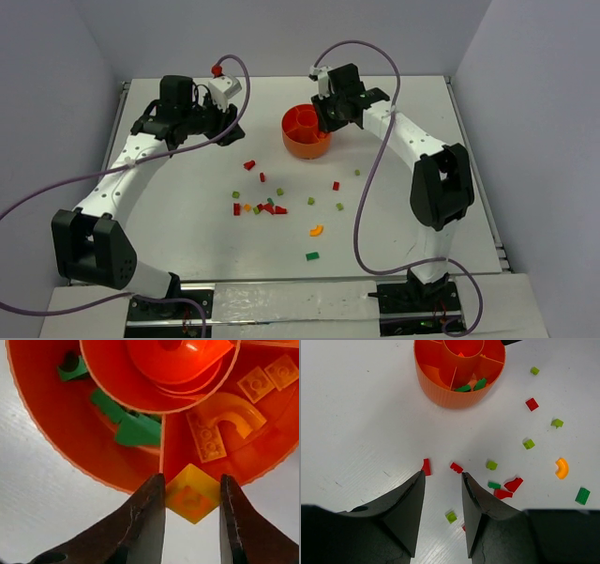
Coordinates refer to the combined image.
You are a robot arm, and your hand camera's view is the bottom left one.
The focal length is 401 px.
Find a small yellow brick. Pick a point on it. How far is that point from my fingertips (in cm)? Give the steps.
Where the fingertips would meet: at (191, 484), depth ≈ 14.9 cm
Small yellow brick: at (192, 496), depth ≈ 14.7 cm
Ahead = object depth - fingertip depth = 14.7 - 14.9 = -0.2 cm
Right of the fingertips ≈ 0.0 cm
Down from the fingertips ≈ 0.4 cm
Straight-line distance = √(ahead² + right² + down²) = √((-0.2)² + 0.0² + 0.4²) = 0.4 cm
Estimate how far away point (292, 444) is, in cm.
18.0
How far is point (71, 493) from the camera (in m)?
0.289
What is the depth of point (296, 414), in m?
0.203
